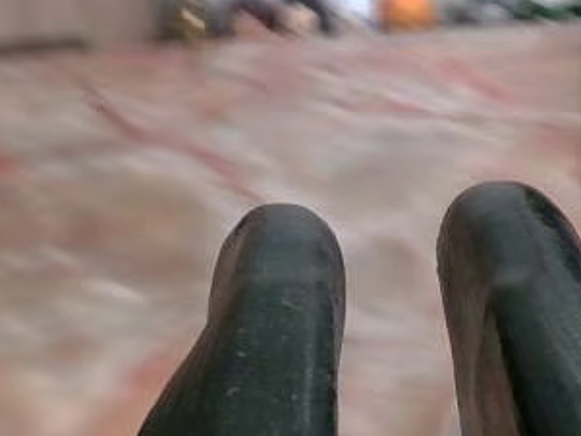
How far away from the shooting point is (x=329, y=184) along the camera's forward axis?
0.53 metres

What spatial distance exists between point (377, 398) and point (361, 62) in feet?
1.82

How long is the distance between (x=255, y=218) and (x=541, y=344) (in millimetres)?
45

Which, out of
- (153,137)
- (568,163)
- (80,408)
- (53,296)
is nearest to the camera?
(80,408)

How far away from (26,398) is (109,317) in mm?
65

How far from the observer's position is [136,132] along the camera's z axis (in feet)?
2.16

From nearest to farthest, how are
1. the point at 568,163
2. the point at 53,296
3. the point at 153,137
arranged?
the point at 53,296 < the point at 568,163 < the point at 153,137

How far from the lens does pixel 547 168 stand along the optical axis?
0.53m

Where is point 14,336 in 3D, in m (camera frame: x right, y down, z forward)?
(-0.133, 0.058, 0.389)

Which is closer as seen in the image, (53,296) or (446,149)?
(53,296)

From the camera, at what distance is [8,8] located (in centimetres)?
100.5

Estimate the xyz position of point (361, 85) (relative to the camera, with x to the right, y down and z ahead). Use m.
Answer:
(0.069, -0.126, 0.743)

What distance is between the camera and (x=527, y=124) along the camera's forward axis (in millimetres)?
609

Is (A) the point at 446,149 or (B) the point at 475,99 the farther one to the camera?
(B) the point at 475,99

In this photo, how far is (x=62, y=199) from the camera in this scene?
54.0 centimetres

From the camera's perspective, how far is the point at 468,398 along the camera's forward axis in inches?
3.60

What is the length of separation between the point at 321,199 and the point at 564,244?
0.42 metres

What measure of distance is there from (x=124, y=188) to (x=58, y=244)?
83 mm

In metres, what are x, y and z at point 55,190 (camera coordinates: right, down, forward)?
(-0.163, -0.020, 0.556)

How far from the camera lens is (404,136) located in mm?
600

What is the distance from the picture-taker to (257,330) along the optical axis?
72 millimetres

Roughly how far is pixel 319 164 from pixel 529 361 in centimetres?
49.4

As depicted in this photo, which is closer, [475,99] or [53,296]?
[53,296]
